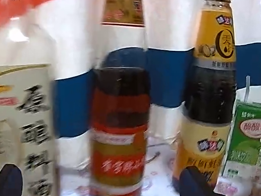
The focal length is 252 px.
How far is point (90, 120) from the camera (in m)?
0.25
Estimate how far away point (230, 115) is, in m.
0.25
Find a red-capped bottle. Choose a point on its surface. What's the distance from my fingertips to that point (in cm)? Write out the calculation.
Where the fingertips would meet: at (97, 166), depth: about 13.1 cm
Red-capped bottle: at (121, 114), depth: about 23.3 cm
Ahead = object depth - fingertip depth = 23.3 - 13.1 = 10.2 cm
Right of the fingertips: about 2.1 cm
Down from the fingertips: about -2.2 cm
Straight-line distance = sqrt(ahead^2 + right^2 + down^2) = sqrt(10.2^2 + 2.1^2 + (-2.2)^2) = 10.6 cm
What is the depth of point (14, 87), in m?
0.20
